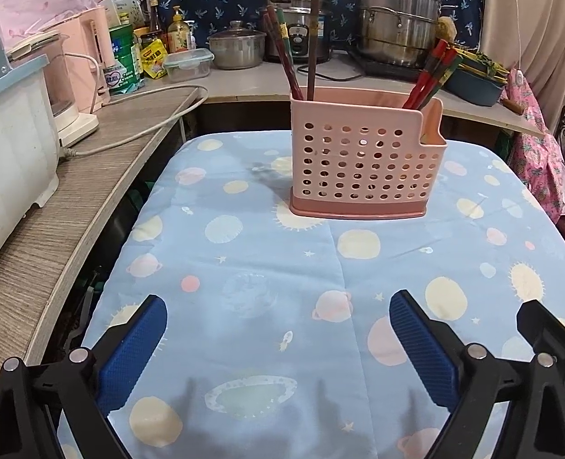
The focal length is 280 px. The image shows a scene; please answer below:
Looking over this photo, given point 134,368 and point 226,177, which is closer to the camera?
point 134,368

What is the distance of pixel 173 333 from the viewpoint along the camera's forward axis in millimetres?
238

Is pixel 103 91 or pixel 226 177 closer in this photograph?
pixel 226 177

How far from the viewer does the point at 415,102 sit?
24.2 cm

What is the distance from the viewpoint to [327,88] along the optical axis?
0.962ft

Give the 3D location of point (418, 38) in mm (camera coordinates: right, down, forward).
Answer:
(416, -567, 627)

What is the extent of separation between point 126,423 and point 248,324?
0.151 m

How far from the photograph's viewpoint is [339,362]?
221mm

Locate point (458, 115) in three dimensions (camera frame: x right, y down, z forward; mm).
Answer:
(468, -292, 589)

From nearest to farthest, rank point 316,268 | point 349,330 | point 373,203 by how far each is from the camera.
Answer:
point 349,330 < point 316,268 < point 373,203

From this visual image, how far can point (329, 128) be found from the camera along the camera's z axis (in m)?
0.271

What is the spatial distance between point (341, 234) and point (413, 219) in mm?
105

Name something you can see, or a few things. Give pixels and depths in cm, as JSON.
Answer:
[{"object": "tablecloth", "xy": [275, 327], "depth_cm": 24.6}, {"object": "counter", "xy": [229, 82], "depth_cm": 65.7}]

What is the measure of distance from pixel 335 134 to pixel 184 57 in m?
0.661

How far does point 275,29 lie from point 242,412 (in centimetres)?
36.3

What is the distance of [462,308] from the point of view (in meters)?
0.246

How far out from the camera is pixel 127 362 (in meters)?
0.071

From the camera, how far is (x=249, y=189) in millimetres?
388
